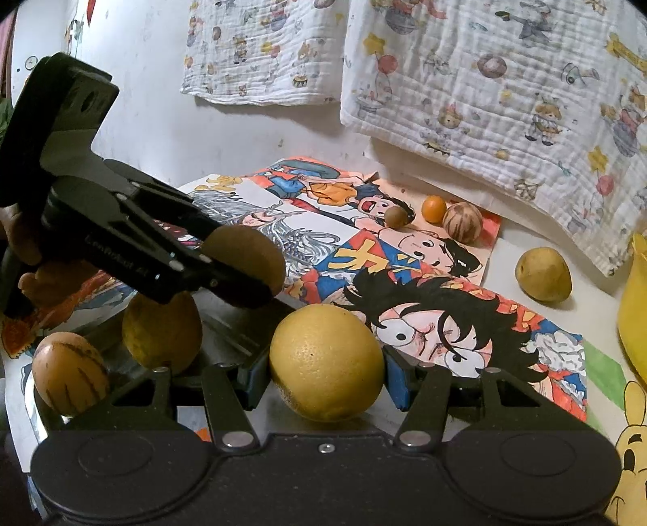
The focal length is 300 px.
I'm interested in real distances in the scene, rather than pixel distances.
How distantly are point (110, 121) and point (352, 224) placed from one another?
1.480m

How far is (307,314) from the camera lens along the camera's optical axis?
12.8cm

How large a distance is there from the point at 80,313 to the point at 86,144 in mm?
147

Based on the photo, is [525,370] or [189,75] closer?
[525,370]

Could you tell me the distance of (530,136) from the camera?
266 millimetres

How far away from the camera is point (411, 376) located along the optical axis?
0.326 ft

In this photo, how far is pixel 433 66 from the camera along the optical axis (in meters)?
0.288

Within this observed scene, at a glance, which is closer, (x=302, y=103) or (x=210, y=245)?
(x=210, y=245)

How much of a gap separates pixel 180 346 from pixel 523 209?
0.397 meters

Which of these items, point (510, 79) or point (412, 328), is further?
point (510, 79)

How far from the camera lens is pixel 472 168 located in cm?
32.8

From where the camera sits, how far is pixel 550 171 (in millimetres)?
267

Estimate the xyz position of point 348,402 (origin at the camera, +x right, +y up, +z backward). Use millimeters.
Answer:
(8, -48, -111)

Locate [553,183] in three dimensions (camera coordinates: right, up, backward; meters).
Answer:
(0.267, 0.112, -0.270)

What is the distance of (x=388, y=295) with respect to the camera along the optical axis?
0.835ft

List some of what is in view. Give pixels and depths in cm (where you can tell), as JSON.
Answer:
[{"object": "shiny metal tray", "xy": [235, 332], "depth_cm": 20.6}, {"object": "striped tan fruit", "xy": [69, 372]}, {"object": "round yellow citrus", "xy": [162, 332], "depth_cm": 14.7}, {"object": "worktop", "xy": [138, 134], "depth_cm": 91.4}]

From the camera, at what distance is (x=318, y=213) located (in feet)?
1.205

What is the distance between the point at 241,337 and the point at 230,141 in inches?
22.66
